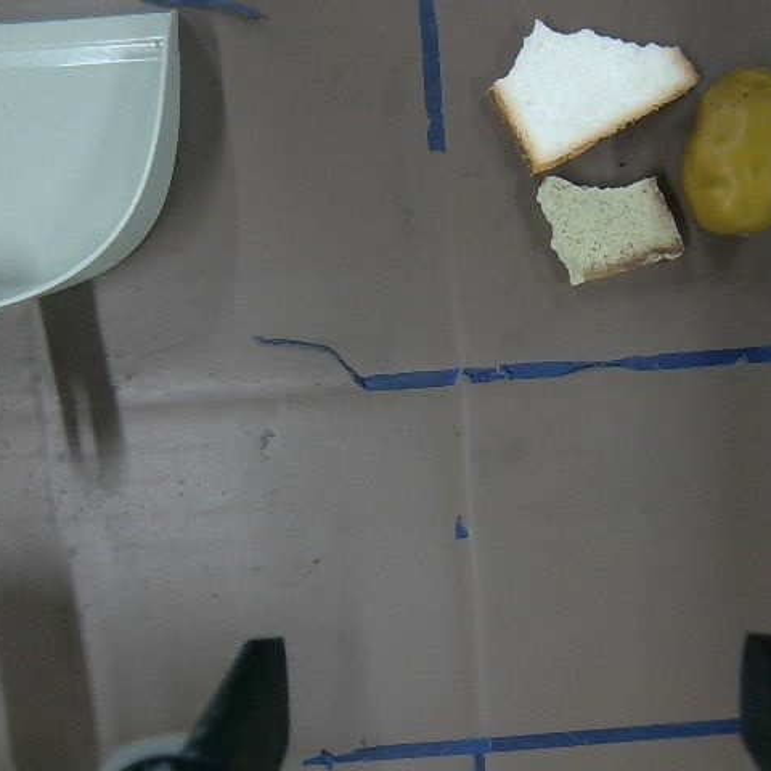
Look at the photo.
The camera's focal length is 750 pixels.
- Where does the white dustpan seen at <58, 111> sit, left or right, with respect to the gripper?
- Left, that's it.
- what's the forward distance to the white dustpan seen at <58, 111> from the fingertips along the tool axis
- Close to 297 millimetres.
